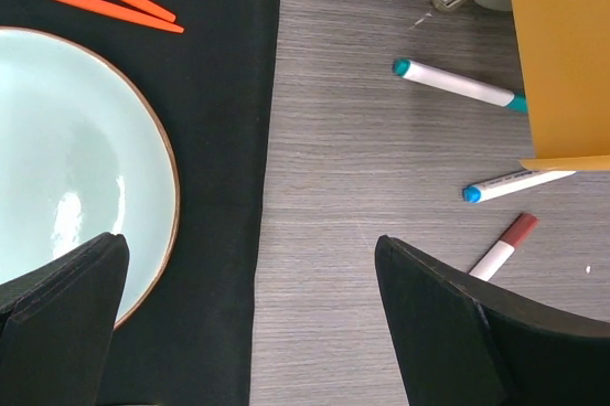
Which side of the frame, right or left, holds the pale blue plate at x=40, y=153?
left
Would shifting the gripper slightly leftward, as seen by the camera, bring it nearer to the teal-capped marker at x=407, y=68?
no
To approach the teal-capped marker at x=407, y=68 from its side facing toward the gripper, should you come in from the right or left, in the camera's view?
left
